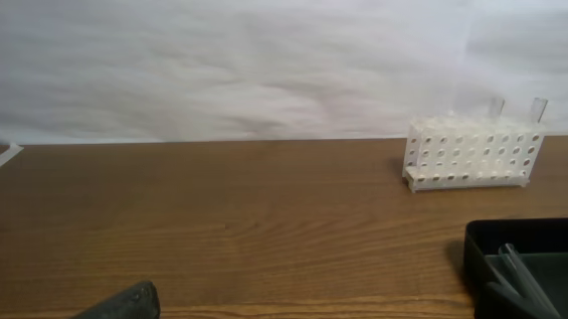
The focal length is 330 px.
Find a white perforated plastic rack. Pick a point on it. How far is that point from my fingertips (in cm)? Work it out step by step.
Where the fingertips would meet: pixel (315, 302), depth ≈ 9.6 cm
White perforated plastic rack: pixel (467, 151), depth ≈ 44.5 cm
Forward = object depth − fingertip depth = 44.5 − 9.6 = 34.9 cm
Right of the fingertips ≈ 21.0 cm
Down from the fingertips ≈ -7.8 cm
Distance = √(forward² + right² + down²) = √(34.9² + 21.0² + (-7.8)²) = 41.5 cm
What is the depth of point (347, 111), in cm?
61.0
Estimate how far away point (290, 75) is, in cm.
57.1
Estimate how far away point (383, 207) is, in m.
0.440
